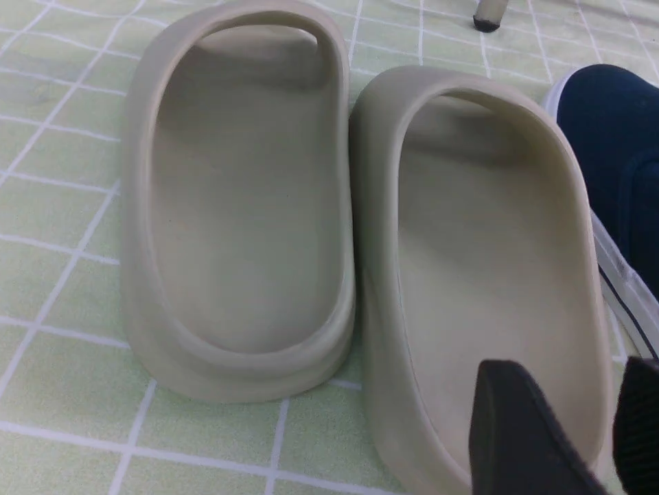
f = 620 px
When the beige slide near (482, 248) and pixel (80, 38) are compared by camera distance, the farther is pixel (80, 38).
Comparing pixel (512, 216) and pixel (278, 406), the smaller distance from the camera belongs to pixel (278, 406).
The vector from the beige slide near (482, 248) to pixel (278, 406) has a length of twelve centimetres.
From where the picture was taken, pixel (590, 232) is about twenty-five centimetres away.
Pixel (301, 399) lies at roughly twenty-three centimetres from the camera.
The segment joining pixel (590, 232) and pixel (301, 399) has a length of thirteen centimetres.
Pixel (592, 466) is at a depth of twenty centimetres.
